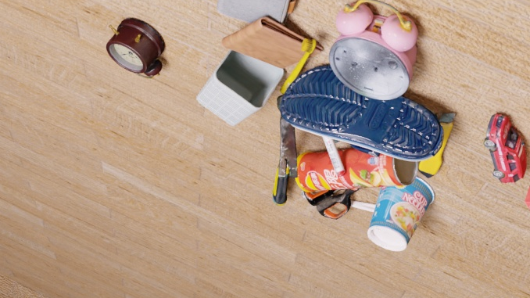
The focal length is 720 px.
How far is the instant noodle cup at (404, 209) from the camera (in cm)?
122.0
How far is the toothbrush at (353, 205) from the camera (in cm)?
135.8
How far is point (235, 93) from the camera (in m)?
1.088
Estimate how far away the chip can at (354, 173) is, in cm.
120.0
